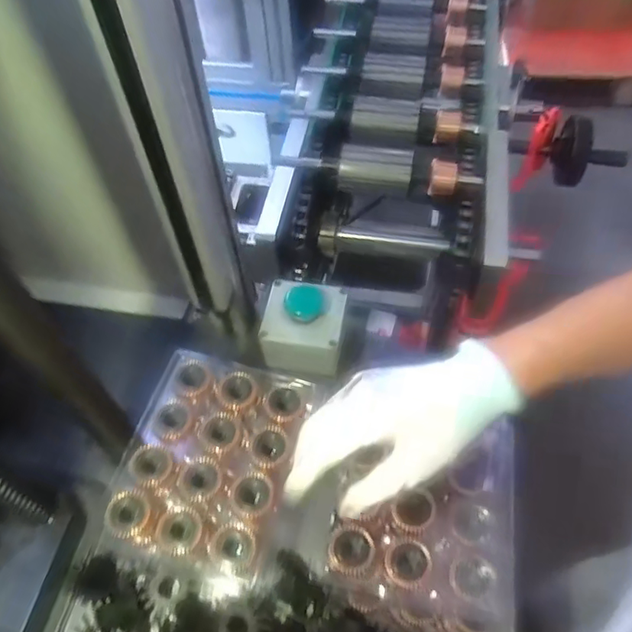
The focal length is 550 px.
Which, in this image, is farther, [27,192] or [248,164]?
[248,164]

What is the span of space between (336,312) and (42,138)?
0.306 metres

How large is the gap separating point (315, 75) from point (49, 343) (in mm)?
557

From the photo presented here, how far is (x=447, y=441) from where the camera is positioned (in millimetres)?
354

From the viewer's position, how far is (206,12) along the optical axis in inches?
35.76

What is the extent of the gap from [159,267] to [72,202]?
0.349 ft

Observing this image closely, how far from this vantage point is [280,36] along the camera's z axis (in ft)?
2.934

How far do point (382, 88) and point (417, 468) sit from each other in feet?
1.745

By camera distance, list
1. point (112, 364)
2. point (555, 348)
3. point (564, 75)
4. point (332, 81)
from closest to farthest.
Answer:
point (555, 348)
point (112, 364)
point (332, 81)
point (564, 75)

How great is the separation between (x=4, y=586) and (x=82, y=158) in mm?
367

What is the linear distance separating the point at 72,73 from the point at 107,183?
0.380 feet

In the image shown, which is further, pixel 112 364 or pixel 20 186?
pixel 112 364

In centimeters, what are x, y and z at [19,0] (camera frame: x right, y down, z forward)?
(-19.4, -20.6, 36.0)

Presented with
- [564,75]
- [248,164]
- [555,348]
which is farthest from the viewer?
[564,75]

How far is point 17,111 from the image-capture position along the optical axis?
45.0cm

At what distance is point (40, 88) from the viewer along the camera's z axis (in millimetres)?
422

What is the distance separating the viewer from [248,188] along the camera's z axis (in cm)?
71.5

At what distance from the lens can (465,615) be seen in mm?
454

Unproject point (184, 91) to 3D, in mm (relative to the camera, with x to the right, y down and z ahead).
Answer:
(-87, -149, 366)

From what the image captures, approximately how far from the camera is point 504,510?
477 mm

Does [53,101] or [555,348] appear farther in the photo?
[53,101]

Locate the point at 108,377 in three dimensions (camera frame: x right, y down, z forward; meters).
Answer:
(-0.246, 0.074, 0.645)

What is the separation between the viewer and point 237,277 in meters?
0.532
